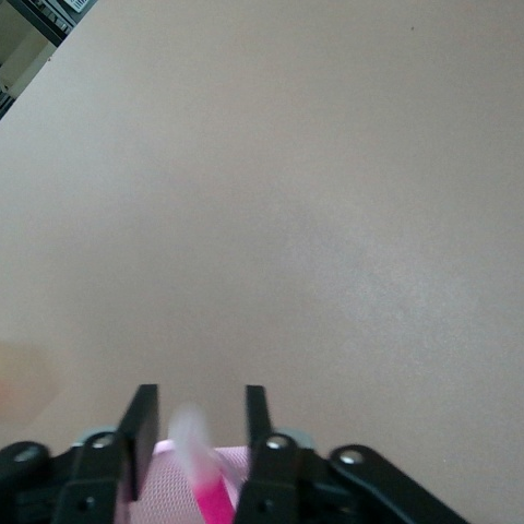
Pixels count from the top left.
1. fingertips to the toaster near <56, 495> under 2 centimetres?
I don't see a toaster.
2. Find a pink marker. Give the pixel, then the depth in centimetres.
<209, 491>, 19 centimetres
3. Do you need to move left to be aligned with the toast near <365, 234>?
The camera can't see the toast from here.
